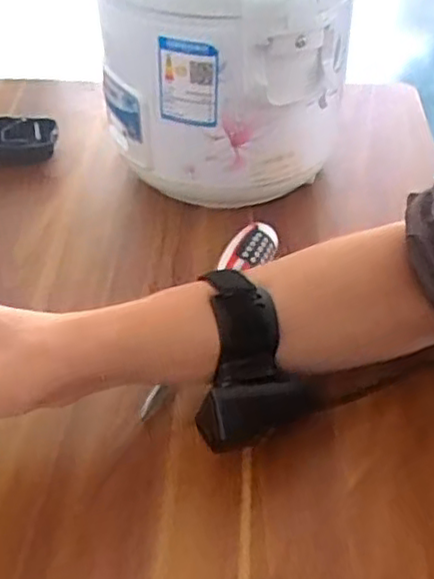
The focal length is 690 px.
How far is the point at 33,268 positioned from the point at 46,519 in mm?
224

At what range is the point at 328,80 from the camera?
52.5 cm

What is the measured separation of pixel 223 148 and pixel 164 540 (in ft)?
0.96

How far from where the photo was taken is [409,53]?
149.5 centimetres

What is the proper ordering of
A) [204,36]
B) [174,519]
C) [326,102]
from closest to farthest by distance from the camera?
1. [174,519]
2. [204,36]
3. [326,102]

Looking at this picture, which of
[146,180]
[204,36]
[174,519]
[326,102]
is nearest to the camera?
[174,519]

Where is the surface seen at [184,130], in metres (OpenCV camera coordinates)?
(-0.025, -0.122, 0.527)

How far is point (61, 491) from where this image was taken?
1.331 feet

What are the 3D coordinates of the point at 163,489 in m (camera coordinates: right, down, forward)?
(-0.032, 0.118, 0.408)

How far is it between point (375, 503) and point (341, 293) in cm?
12.5

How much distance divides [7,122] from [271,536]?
1.556 feet

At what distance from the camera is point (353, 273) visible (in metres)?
0.42

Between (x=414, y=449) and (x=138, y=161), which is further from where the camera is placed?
(x=138, y=161)

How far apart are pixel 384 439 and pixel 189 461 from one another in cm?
12.2

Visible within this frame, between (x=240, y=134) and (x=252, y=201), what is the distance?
0.08m

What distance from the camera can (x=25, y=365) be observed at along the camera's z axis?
0.34 m

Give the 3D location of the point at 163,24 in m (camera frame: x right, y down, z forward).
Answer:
(-0.038, -0.187, 0.483)

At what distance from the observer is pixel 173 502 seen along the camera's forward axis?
40.0cm

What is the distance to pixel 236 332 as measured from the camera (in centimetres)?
39.5

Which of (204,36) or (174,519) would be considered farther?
(204,36)

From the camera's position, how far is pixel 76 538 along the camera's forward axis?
39.0 centimetres

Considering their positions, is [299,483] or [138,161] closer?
[299,483]

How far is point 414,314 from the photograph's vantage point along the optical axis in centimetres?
43.1
